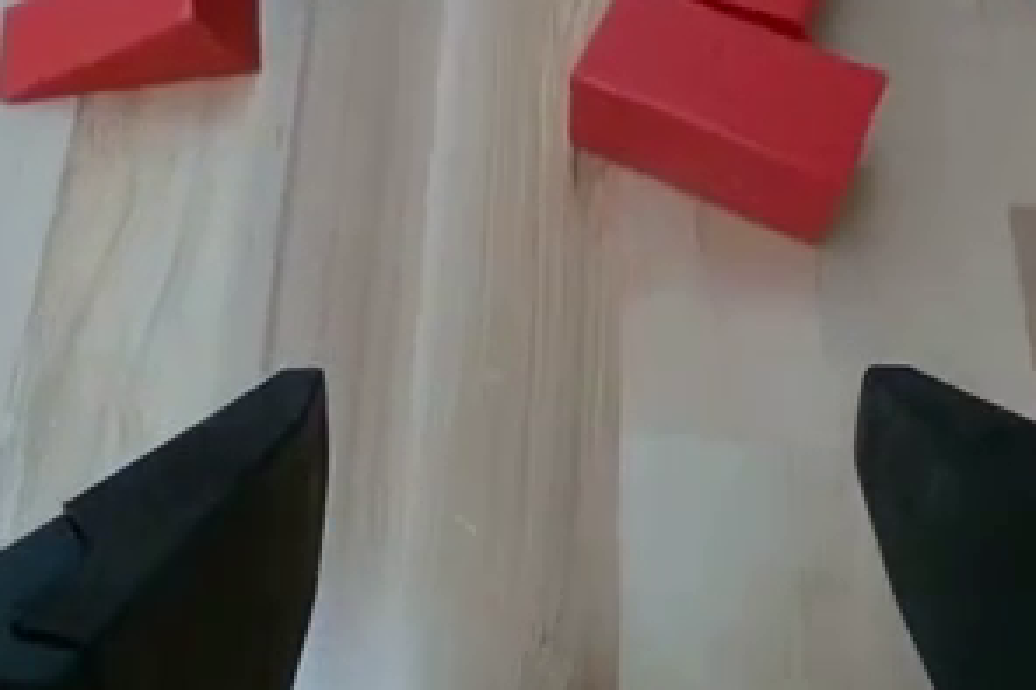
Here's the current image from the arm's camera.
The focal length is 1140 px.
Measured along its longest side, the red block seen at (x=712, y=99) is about six centimetres.
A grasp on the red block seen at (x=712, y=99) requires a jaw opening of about four centimetres.
